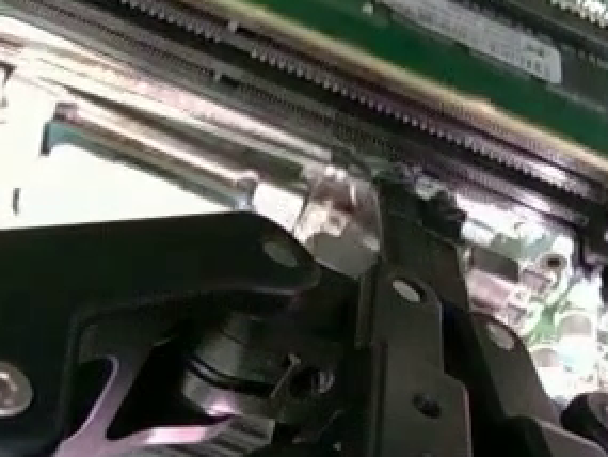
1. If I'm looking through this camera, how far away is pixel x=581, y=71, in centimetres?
approximately 12.2 cm
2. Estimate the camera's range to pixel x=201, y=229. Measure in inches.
approximately 4.4 in
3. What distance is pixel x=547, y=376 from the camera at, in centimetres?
approximately 17.8 cm
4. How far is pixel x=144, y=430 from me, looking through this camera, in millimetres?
approximately 102 mm
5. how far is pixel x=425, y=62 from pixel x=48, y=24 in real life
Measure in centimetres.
approximately 7.4 cm
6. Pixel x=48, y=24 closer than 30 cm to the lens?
yes
